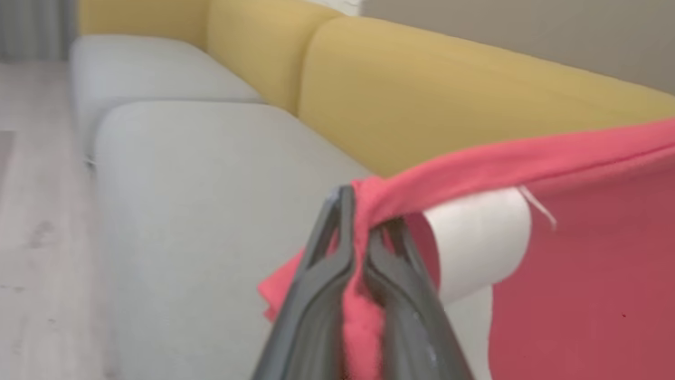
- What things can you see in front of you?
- I can see a sofa with grey seats and yellow backrests, a pinkish-red cloth with a white piece attached, a pale floor, a wall and my gripper's fingers.
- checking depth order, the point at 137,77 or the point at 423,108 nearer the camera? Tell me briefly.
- The nearer one is the point at 423,108.
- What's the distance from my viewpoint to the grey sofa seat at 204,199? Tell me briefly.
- Looks like 79.7 centimeters.
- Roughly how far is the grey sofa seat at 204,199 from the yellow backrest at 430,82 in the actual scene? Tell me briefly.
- Best guess: 53.7 centimeters.
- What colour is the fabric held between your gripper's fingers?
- Pinkish red
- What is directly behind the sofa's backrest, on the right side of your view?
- A plain greyish-beige wall
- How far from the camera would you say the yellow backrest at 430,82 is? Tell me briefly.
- Depth: 96.5 centimeters.
